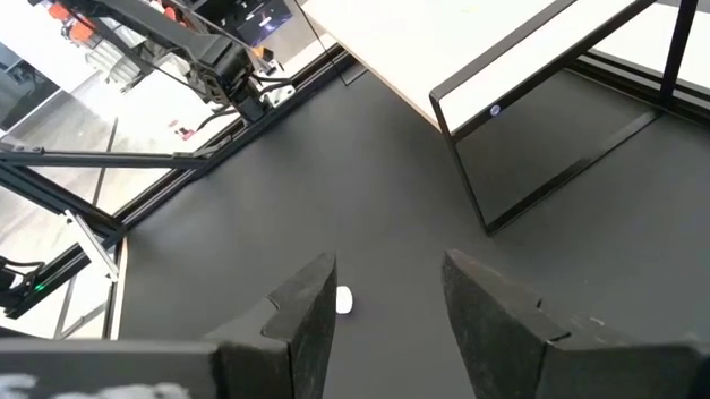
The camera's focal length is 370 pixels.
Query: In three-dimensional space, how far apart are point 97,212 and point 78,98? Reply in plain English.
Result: The 3D distance between point 97,212 and point 78,98 comes to 479.5 centimeters.
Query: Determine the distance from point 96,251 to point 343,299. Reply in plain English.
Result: A string stretched from point 96,251 to point 343,299 would measure 51.1 centimeters.
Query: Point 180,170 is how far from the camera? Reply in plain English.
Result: Along the camera's viewing axis, point 180,170 is 71.1 centimeters out.
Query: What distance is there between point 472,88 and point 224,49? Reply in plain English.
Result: As the crow flies, point 472,88 to point 224,49 is 48.1 centimeters.
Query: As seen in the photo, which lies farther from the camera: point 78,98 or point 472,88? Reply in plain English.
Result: Of the pair point 78,98 and point 472,88, the one farther out is point 78,98.
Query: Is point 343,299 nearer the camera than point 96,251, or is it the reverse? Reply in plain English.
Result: For point 343,299 versus point 96,251, closer to the camera is point 343,299.
